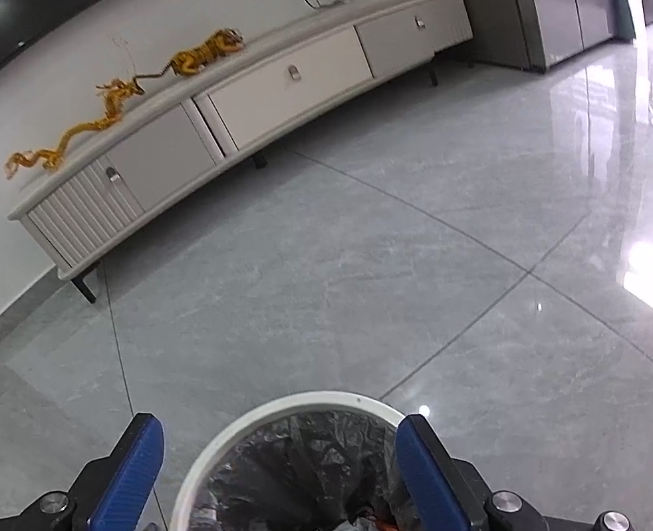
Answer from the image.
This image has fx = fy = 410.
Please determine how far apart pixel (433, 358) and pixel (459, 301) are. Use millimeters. roughly 132 mm
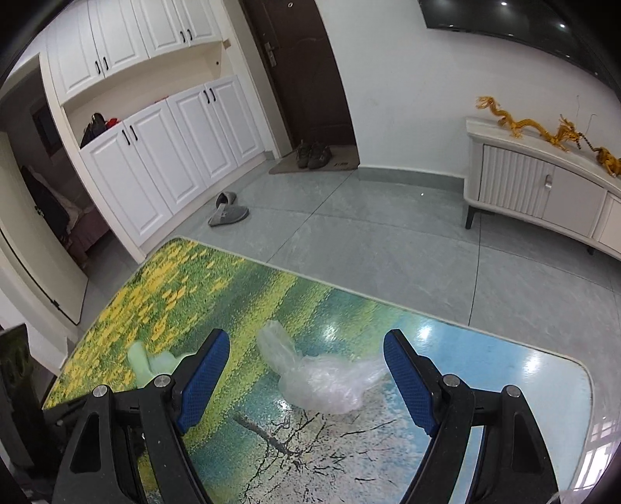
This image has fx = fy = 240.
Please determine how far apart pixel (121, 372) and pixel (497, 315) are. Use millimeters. roughly 854 mm
